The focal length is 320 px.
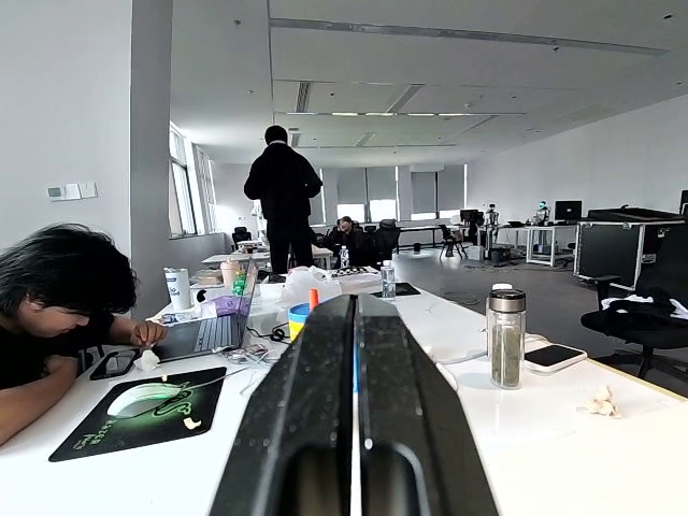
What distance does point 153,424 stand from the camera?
1.934 feet

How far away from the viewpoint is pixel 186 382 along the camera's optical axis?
742mm

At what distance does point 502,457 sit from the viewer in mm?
460

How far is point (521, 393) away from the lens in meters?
0.61

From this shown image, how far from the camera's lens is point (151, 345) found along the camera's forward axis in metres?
0.91

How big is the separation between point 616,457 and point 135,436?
2.419ft

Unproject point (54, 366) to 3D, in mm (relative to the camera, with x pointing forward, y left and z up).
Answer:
(742, 680, -194)

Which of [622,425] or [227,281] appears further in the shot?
[227,281]

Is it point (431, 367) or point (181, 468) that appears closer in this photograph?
point (431, 367)

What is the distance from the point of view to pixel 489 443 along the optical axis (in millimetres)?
489

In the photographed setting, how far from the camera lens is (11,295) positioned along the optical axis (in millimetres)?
688

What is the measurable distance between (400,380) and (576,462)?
0.53 meters

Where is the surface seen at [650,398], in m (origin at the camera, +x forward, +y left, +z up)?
(0.557, -0.517, -0.202)

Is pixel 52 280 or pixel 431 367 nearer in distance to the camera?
pixel 431 367

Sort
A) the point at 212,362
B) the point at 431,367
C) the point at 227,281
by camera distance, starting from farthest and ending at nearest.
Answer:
1. the point at 227,281
2. the point at 212,362
3. the point at 431,367

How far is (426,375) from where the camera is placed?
0.06m

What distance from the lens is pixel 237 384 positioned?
722 millimetres

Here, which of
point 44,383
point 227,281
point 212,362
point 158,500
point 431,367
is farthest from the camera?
point 227,281

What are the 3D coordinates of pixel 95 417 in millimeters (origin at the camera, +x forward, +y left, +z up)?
(621, 489, -260)

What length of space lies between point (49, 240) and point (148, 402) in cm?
43.3

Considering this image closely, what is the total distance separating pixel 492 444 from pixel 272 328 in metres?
0.75

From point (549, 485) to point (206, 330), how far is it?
967 mm

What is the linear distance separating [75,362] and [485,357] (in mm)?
996
